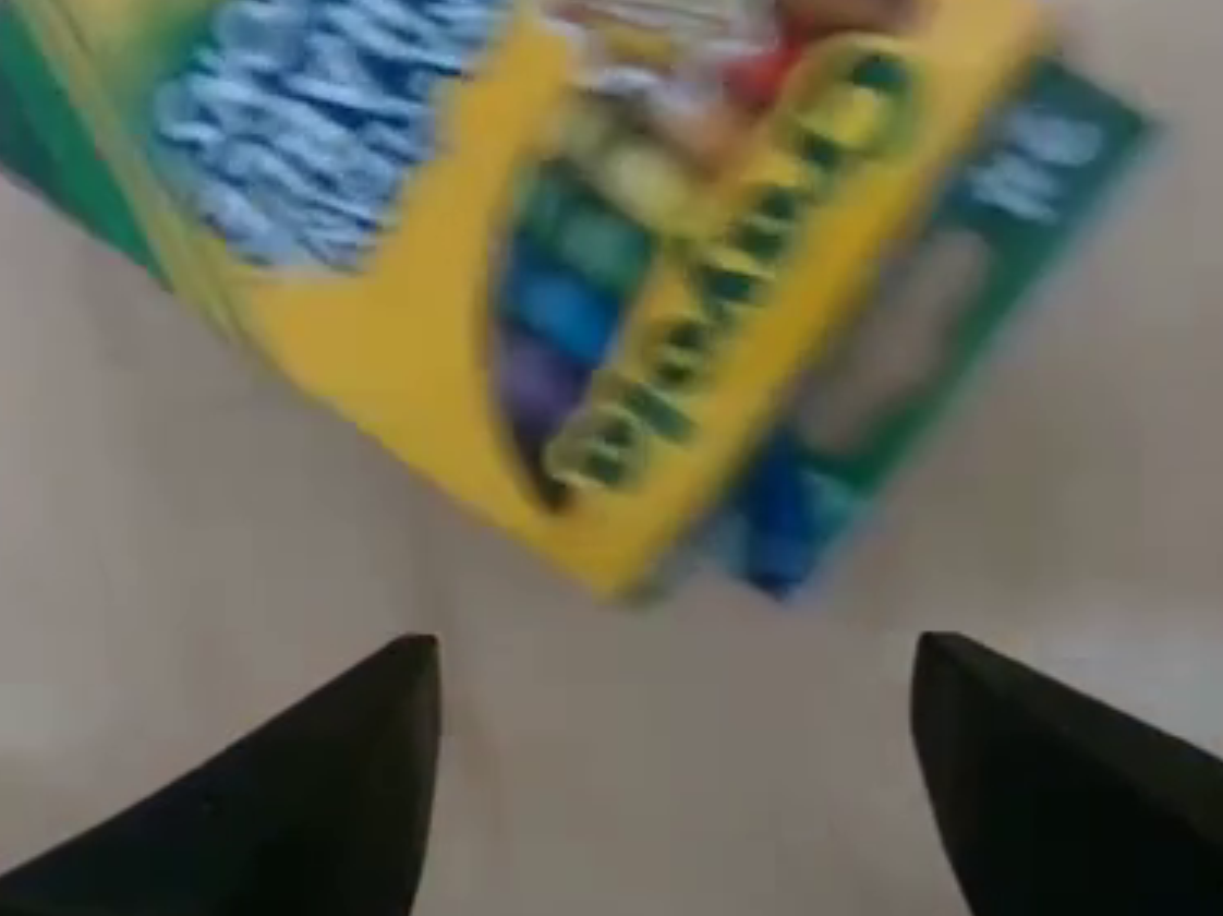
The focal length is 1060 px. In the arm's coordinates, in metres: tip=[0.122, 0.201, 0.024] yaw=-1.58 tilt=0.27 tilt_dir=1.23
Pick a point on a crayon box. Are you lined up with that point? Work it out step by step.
Crayon box: at (498, 194)
Spot straight below the gripper: (716, 562)
Error right in the image ≈ -0.020 m
Error up in the image ≈ 0.048 m
Image right, in the arm's axes = (cos(yaw), sin(yaw)) = (cos(-1.58), sin(-1.58)) = (-0.009, -1.000)
Image up, in the arm's axes = (-sin(yaw), cos(yaw)) = (1.000, -0.009)
Move = error right × image right + error up × image up = -0.020 × (-0.009, -1.000) + 0.048 × (1.000, -0.009) = (0.048, 0.020) m
Goal = tip + move = (0.122, 0.201) + (0.048, 0.020) = (0.170, 0.221) m
Distance to move = √(0.048² + 0.020²) = 0.052 m
Lined up (within 0.02 m)? 0.052 ≥ 0.02, so no
